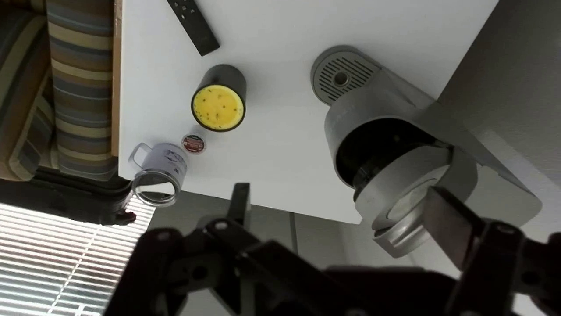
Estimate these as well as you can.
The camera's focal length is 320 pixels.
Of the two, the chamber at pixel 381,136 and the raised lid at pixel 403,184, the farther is the chamber.
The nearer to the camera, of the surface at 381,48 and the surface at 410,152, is the surface at 410,152.
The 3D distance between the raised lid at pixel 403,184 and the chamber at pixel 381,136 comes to 6.9 cm.
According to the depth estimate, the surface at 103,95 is 68.5 cm from the camera.
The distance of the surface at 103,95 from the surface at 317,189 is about 51.7 cm.
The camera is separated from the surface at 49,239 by 104.7 cm.
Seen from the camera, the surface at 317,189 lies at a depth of 77.1 cm.
